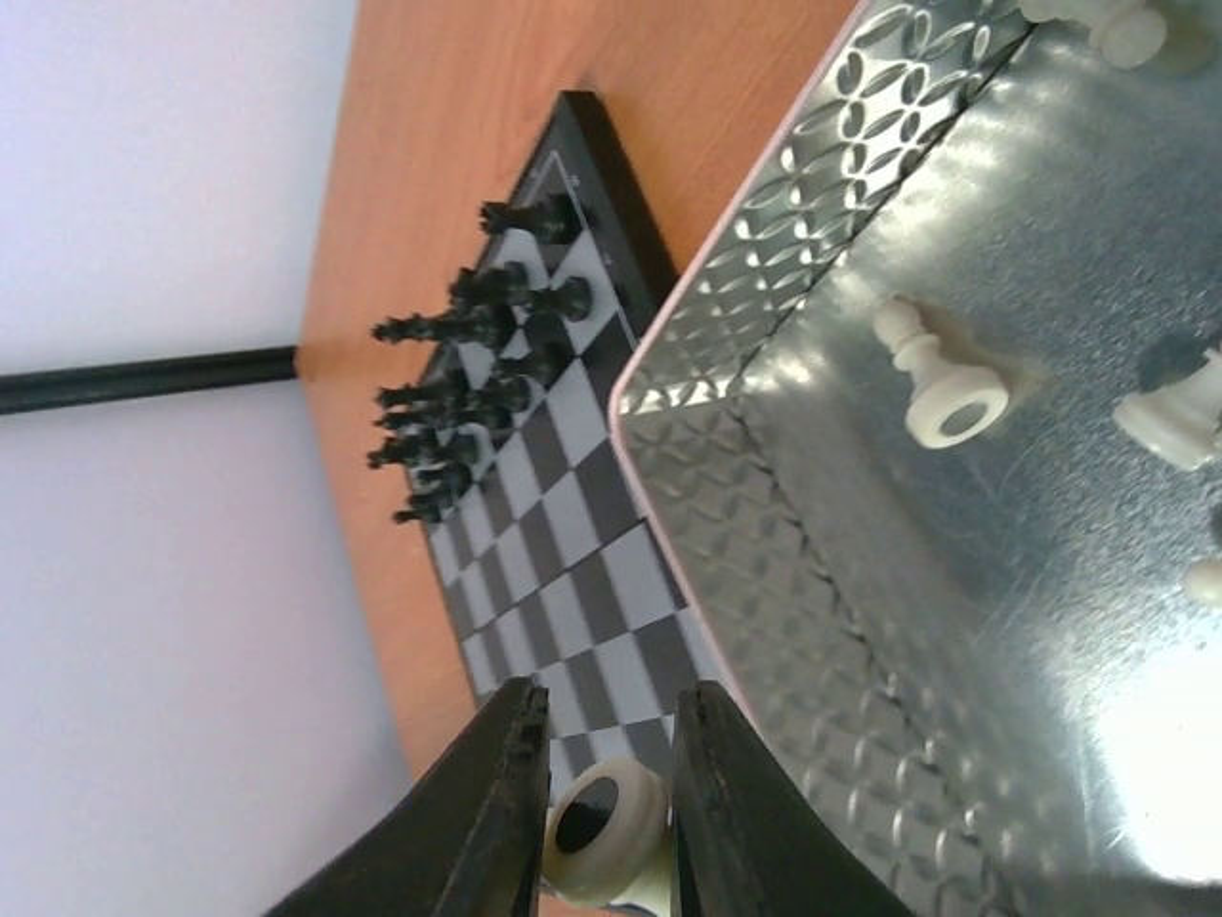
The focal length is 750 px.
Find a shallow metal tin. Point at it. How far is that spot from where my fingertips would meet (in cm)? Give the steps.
Where the fingertips would meet: pixel (621, 709), depth ~ 9.6 cm
Shallow metal tin: pixel (965, 648), depth ~ 17.2 cm
Ahead = object depth - fingertip depth = 17.2 - 9.6 = 7.6 cm
Right of the fingertips ~ 8.1 cm
Down from the fingertips ~ 1.2 cm
Distance = sqrt(ahead**2 + right**2 + down**2) = sqrt(7.6**2 + 8.1**2 + 1.2**2) = 11.2 cm
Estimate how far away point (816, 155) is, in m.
0.145
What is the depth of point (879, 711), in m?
0.185
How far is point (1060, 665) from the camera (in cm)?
15.4
